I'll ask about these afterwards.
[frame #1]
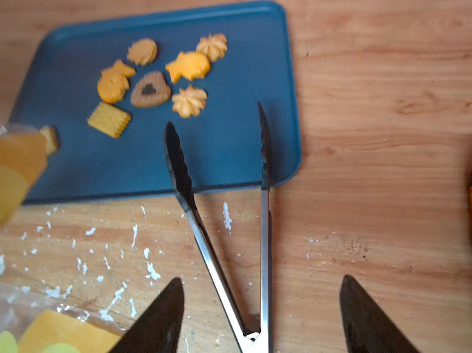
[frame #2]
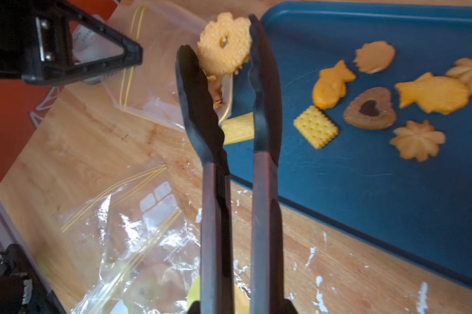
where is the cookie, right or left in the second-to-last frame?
left
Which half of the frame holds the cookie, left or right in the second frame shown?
right
